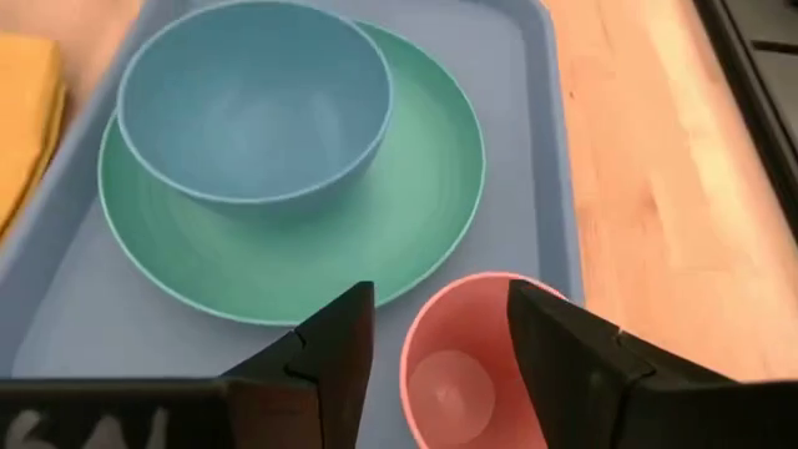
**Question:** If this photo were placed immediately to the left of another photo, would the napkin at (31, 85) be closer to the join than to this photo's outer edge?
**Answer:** no

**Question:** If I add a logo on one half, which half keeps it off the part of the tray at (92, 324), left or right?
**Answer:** right

